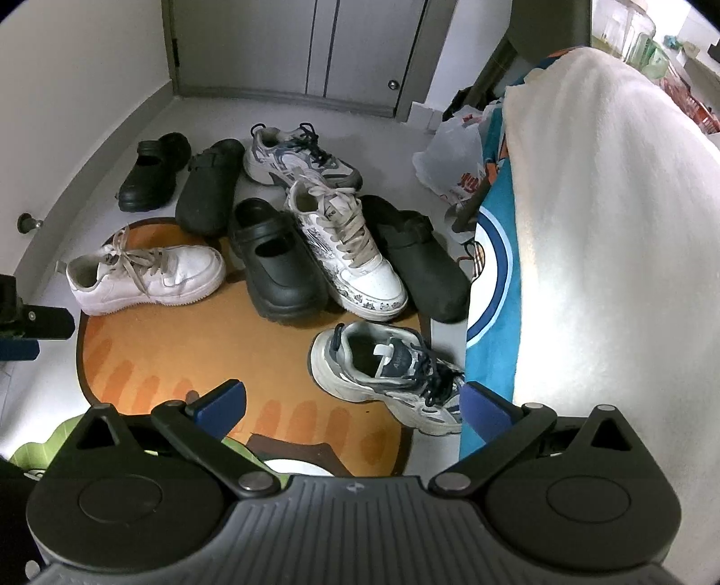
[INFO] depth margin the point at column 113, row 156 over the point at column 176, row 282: 0.154 m
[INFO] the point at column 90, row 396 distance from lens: 0.404 m
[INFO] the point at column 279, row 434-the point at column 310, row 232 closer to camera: the point at column 279, row 434
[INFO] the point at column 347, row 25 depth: 0.633 m
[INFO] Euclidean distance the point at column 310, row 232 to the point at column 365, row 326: 0.197 m
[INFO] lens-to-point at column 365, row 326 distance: 0.433 m
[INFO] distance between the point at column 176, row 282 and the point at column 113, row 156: 0.512 m
